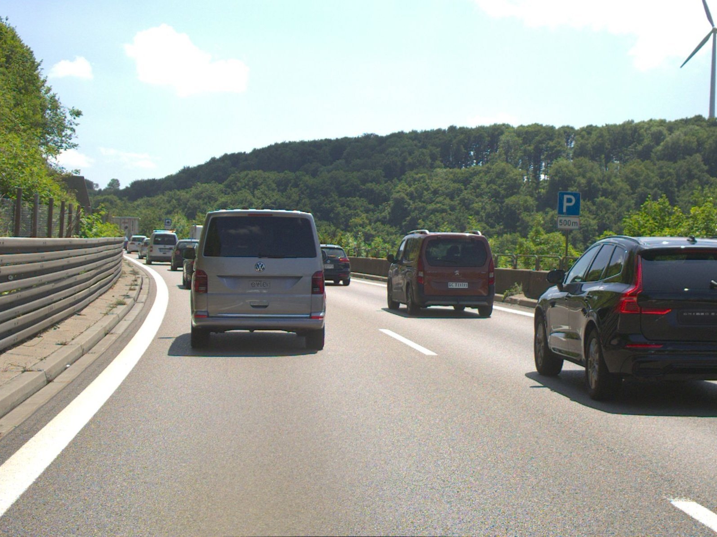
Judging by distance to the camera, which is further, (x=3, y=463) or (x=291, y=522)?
(x=3, y=463)

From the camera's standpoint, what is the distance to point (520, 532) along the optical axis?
26.9 feet

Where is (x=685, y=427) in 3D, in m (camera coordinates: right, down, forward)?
(2.81, 1.36, 13.20)

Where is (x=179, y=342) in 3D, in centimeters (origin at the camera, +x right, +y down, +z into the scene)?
(-263, 108, 2260)

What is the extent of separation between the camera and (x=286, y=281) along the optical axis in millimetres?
20104

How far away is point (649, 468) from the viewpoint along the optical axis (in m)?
10.6

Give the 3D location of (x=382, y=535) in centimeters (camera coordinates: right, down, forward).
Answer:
(13, 139, 805)

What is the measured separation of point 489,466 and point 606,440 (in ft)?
6.65

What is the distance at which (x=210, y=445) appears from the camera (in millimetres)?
11506

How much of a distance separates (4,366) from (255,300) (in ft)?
14.4

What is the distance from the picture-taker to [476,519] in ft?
28.4

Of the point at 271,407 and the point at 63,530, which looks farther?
the point at 271,407

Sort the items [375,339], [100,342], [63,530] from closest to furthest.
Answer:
[63,530] → [100,342] → [375,339]

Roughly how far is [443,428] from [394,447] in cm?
129

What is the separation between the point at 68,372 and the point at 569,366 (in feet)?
18.3

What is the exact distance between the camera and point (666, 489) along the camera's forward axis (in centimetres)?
980

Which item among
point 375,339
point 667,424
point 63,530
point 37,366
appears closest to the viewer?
point 63,530

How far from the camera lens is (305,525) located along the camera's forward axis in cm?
825

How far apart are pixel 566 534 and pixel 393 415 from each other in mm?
5594

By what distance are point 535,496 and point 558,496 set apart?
140 millimetres

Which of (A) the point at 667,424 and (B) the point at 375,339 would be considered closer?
(A) the point at 667,424

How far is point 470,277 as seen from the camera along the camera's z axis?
3170cm

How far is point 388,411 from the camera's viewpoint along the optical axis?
13.8 metres
